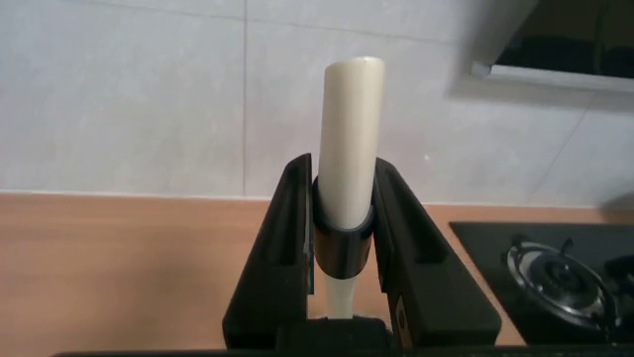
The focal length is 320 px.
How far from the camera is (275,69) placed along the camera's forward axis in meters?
0.640

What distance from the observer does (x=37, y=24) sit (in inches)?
21.10

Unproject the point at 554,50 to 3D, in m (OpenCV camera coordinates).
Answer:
(0.443, -0.247, 0.583)

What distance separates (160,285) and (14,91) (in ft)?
1.515

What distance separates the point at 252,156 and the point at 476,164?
1.896 ft

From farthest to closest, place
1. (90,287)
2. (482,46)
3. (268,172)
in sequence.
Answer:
1. (268,172)
2. (482,46)
3. (90,287)

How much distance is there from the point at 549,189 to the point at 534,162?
113mm

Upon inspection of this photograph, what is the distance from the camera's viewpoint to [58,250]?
0.563 m

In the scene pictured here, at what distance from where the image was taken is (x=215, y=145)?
72.2 centimetres

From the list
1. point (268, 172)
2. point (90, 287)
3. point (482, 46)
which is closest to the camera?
point (90, 287)

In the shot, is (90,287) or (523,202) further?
(523,202)

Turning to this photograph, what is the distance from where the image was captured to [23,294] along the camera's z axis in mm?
491

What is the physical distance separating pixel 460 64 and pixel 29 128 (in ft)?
2.914

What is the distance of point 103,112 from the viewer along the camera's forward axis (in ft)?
2.097

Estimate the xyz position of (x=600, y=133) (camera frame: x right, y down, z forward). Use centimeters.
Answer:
(66.0, -11.5, 72.7)

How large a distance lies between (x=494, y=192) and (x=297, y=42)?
657mm

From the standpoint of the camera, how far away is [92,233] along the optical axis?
0.606 metres

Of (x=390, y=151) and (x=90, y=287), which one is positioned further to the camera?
(x=390, y=151)

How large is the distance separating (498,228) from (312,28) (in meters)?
0.609

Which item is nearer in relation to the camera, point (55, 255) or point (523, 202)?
point (55, 255)

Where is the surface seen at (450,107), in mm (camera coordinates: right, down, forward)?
(301, -169, 713)

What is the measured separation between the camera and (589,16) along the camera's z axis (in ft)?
1.786

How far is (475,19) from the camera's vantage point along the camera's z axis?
0.613 m
